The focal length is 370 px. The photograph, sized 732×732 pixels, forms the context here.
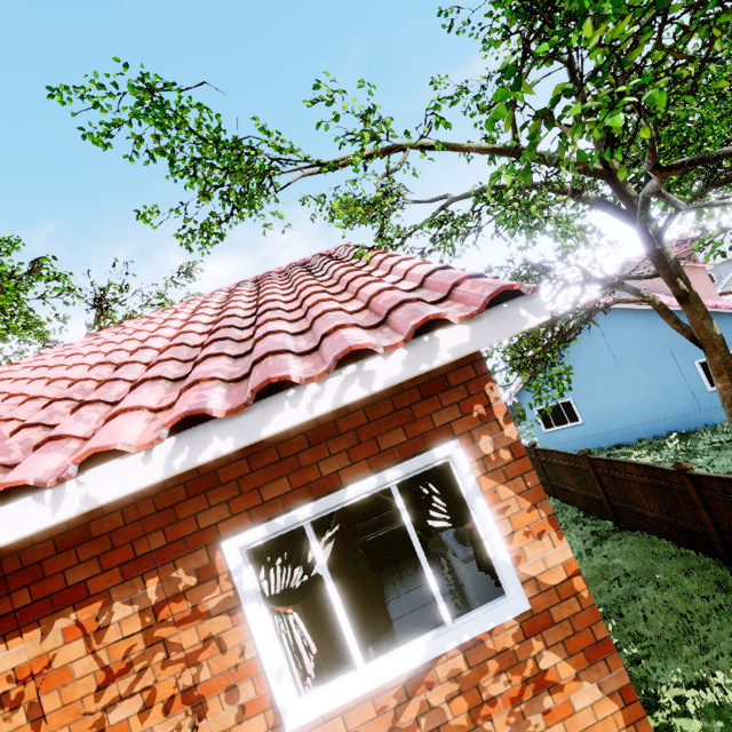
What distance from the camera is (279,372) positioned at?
7.70 feet

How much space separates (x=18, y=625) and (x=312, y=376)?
9.26 feet

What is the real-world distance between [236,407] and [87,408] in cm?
159

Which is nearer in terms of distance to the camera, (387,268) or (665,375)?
(387,268)

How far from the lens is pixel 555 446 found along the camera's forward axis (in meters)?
19.6

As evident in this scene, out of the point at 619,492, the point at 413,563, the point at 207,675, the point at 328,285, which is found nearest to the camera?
the point at 207,675

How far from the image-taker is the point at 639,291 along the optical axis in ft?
33.0

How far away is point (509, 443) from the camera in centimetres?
304

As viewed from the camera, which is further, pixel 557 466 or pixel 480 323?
pixel 557 466

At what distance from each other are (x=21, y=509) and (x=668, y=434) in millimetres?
21319

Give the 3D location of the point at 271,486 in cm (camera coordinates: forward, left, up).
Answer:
(288, 74, -95)

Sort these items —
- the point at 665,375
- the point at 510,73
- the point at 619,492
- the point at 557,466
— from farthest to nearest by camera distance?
the point at 665,375, the point at 557,466, the point at 619,492, the point at 510,73

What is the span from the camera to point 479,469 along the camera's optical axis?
3.00m

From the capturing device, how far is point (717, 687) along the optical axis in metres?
5.82

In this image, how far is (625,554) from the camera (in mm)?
9695

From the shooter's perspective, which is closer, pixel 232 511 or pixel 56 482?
pixel 56 482

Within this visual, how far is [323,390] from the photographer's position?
7.82ft

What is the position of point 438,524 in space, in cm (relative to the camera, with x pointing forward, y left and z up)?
(303, -60, -131)

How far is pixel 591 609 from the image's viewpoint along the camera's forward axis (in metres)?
2.90

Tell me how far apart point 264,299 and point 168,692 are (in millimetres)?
3827

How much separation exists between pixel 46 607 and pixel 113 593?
0.47 m

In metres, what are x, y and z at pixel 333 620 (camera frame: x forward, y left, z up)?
(4.28, 0.38, -2.98)

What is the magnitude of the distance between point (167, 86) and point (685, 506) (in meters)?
14.0
